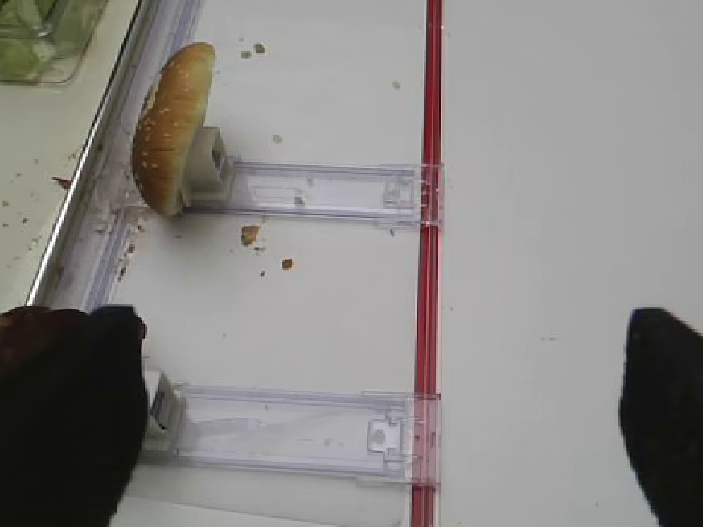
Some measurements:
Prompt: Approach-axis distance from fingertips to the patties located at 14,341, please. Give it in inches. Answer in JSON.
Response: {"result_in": 5.7}

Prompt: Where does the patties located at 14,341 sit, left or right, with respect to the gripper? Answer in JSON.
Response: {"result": "left"}

